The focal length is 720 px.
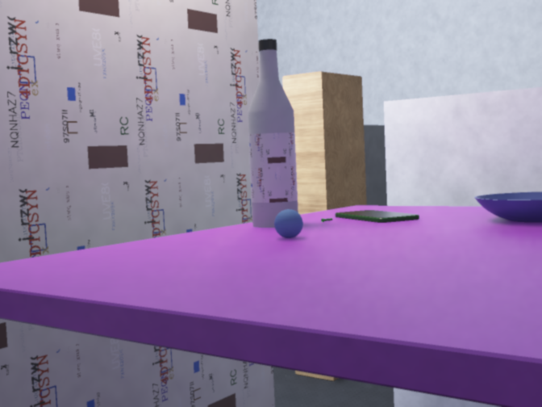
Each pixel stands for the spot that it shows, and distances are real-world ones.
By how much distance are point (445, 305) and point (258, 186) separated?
2.161ft

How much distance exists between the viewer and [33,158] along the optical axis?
1.20 m

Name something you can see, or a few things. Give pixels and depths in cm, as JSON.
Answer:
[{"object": "phone", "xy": [377, 216], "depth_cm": 118.8}, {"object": "ball", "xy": [289, 224], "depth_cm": 97.7}, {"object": "bowl", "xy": [540, 207], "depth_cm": 101.4}, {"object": "bottle", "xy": [271, 143], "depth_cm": 114.7}]

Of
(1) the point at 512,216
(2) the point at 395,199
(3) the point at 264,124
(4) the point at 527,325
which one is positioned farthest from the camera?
(2) the point at 395,199

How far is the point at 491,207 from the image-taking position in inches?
42.12

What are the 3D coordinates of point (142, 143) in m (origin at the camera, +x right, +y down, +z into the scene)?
(-0.249, -0.116, 1.400)

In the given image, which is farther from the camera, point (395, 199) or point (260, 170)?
point (395, 199)

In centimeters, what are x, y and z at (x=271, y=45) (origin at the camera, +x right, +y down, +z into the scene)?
(0.1, -25.3, 116.1)

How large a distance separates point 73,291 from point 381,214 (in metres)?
0.67

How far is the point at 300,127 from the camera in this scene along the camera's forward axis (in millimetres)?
2611

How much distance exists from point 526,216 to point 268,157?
39.5 cm

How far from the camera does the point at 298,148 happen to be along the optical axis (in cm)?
262.3

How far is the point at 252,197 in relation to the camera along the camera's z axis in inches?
46.32

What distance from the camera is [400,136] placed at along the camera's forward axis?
1.66 meters

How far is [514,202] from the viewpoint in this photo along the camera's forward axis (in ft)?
3.37

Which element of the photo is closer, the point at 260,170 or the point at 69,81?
the point at 260,170

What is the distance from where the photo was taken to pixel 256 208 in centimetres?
116.8

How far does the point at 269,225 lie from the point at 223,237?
4.96 inches
